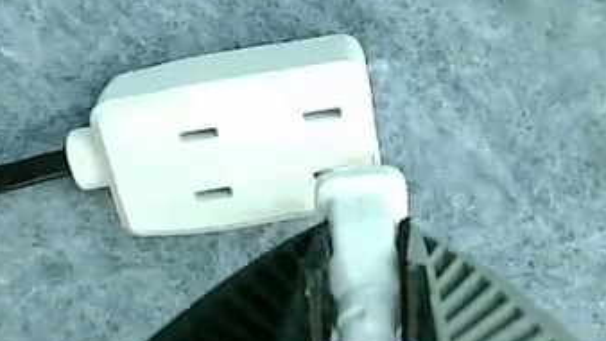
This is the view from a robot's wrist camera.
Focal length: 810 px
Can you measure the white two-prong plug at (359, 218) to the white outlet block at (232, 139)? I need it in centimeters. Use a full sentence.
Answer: As the crow flies, the white two-prong plug at (359, 218) to the white outlet block at (232, 139) is 2.7 cm.
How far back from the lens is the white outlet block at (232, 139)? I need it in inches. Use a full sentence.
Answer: Seen from the camera, the white outlet block at (232, 139) lies at a depth of 5.6 in.
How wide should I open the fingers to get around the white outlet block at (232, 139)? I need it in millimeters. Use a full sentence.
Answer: The white outlet block at (232, 139) has a width of 32 mm.
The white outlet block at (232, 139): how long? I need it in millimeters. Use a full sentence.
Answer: Along its longest axis, the white outlet block at (232, 139) measures 56 mm.
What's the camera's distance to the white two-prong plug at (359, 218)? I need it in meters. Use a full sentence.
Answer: From where the picture was taken, the white two-prong plug at (359, 218) is about 0.135 m away.
